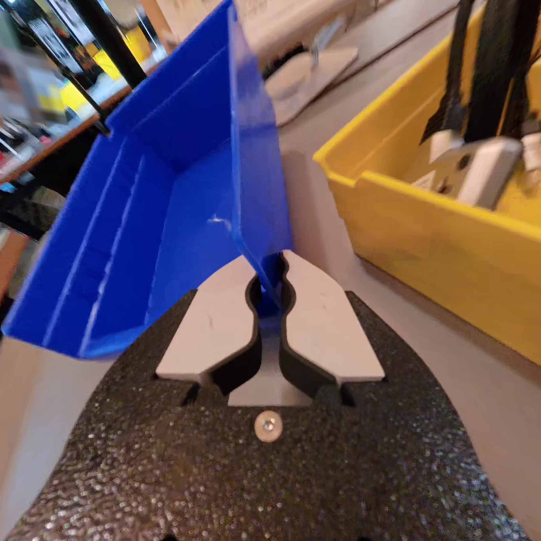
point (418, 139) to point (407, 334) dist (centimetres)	14.7
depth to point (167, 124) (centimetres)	29.7
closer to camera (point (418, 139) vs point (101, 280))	point (418, 139)
